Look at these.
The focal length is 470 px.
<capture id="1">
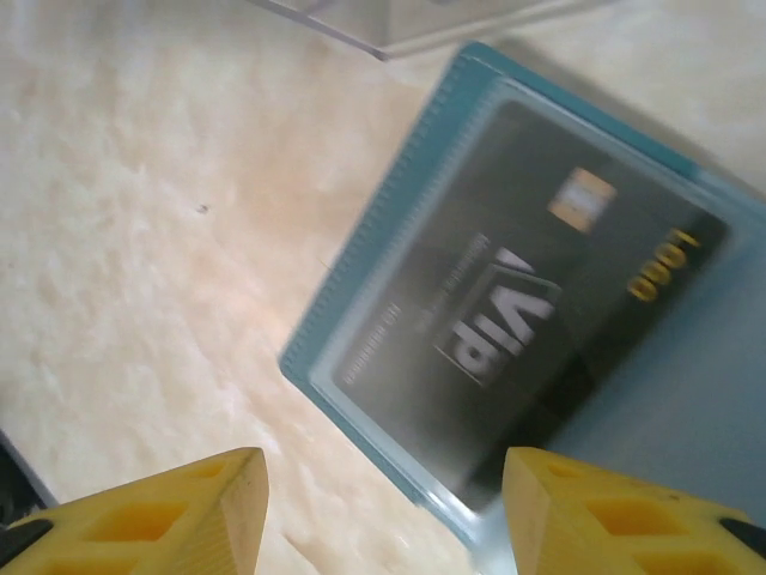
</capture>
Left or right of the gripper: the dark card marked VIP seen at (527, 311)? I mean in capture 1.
Right.
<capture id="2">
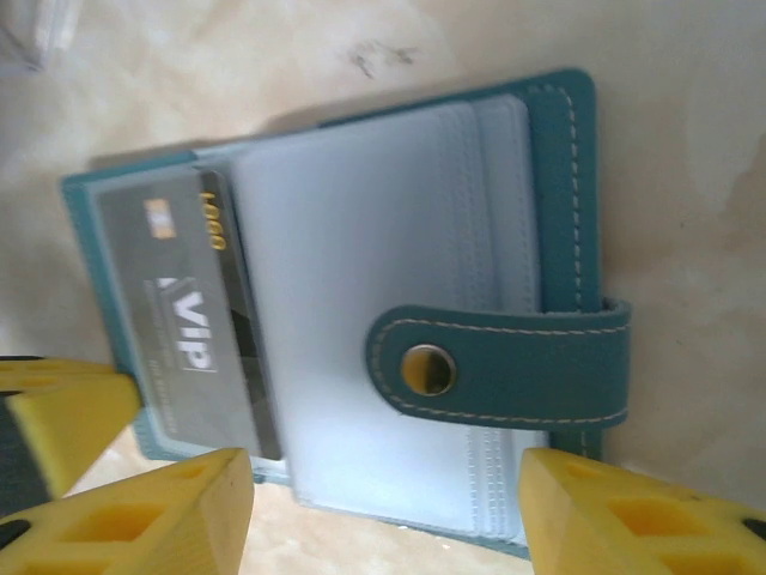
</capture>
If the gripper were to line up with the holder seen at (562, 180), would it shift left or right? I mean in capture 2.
Right.
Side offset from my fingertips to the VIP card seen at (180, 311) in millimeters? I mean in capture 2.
Left 61 mm.
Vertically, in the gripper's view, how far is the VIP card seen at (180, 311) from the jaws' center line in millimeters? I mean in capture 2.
Up 6 mm.
